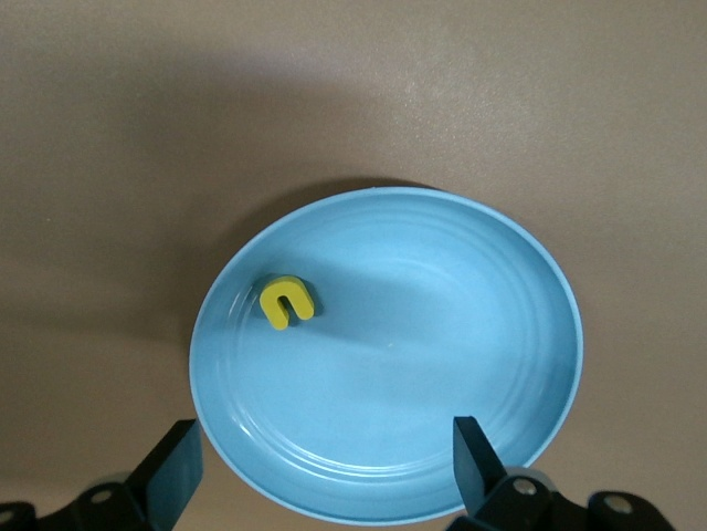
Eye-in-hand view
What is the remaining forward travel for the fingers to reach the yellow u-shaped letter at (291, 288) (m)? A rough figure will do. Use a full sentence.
The axial distance from the jaws to the yellow u-shaped letter at (291, 288) is 0.05 m.
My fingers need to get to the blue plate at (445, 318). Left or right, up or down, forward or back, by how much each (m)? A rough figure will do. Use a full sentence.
Your fingertips get to the blue plate at (445, 318) if you move the hand 0.06 m to the right, 0.03 m up and 0.07 m forward.
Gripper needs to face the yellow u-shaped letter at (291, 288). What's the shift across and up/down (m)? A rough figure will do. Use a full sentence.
The alignment correction needed for the yellow u-shaped letter at (291, 288) in the end effector's frame is 0.02 m to the left and 0.04 m up.
